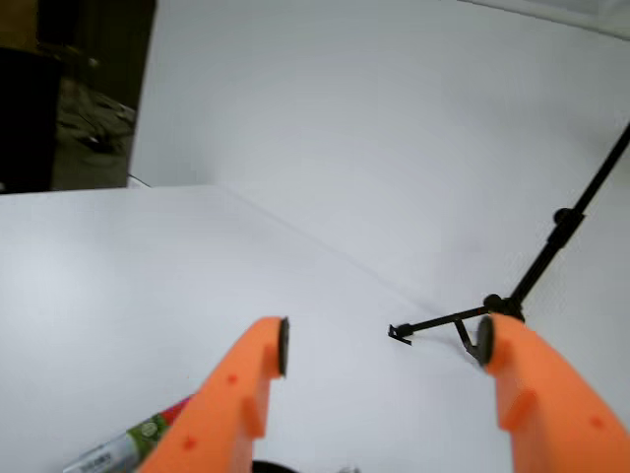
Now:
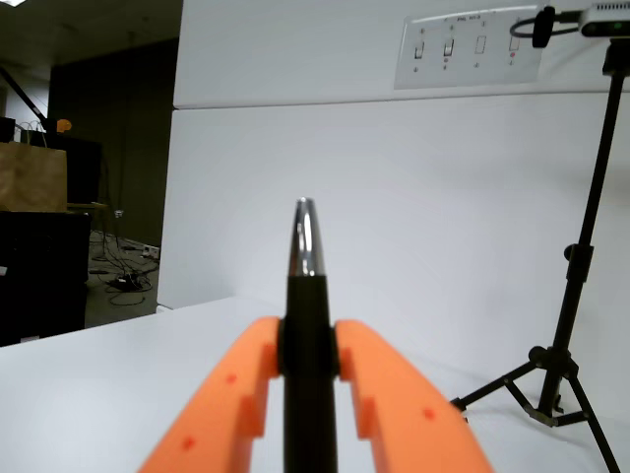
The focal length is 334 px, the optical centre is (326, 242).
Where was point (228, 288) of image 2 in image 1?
[206, 174]
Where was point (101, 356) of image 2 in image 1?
[65, 222]
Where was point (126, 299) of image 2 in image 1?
[97, 160]
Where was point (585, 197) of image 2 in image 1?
[594, 165]
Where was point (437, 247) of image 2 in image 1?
[430, 181]
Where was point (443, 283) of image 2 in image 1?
[425, 217]
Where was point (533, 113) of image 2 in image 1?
[576, 55]
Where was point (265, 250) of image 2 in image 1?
[251, 144]
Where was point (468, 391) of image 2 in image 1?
[419, 320]
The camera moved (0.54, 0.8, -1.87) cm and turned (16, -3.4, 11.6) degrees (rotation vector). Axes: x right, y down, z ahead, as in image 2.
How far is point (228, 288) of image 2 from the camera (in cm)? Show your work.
In image 1: (206, 174)
Lens distortion: small
Corrected for the turn = (206, 174) rotated by (-16, 3.4, -11.6) degrees = (227, 291)
Shift in y = 291 - 288 = 3 px, too small to triangulate
Estimated depth ~ 76.5 cm
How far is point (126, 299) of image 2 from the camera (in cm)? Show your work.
In image 1: (97, 160)
Lens distortion: small
Corrected for the turn = (97, 160) rotated by (-16, 3.4, -11.6) degrees = (125, 299)
Shift in x = 125 - 126 = -1 px, too small to triangulate
Estimated depth ~ 269.4 cm
